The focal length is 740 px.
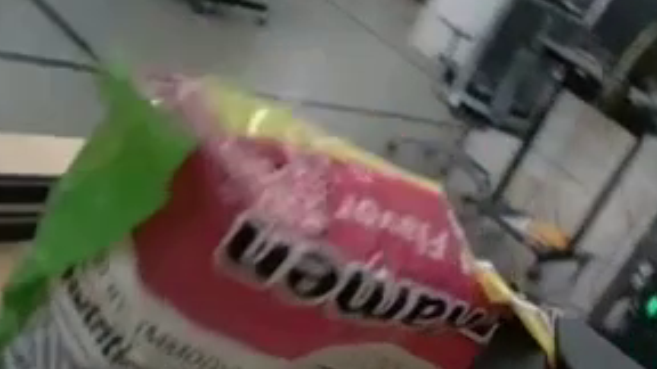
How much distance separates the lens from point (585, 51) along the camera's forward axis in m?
3.531

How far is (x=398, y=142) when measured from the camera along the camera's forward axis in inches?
169.25

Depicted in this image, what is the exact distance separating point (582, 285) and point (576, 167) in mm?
615

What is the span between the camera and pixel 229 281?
0.101 meters

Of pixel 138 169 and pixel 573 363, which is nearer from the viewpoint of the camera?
pixel 573 363

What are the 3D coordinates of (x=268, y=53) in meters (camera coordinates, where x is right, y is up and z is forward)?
(-0.349, 0.802, 4.772)

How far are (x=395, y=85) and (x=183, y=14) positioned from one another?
135.1 cm

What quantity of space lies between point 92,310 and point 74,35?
12.653ft

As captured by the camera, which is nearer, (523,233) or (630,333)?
(630,333)

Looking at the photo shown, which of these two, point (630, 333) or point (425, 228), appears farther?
point (630, 333)

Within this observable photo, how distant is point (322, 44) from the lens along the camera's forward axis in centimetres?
515.2

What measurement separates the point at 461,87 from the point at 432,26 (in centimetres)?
68.3

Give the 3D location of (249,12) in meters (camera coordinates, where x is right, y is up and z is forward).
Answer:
(-0.505, 1.160, 5.287)

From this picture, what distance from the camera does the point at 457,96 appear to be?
401.4cm

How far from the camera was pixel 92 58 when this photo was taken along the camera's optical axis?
3.601 m

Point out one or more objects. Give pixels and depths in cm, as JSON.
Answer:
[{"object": "ramen packet", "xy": [236, 322], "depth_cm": 10.3}]

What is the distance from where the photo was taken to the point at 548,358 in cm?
8.7

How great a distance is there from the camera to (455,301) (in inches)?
3.90
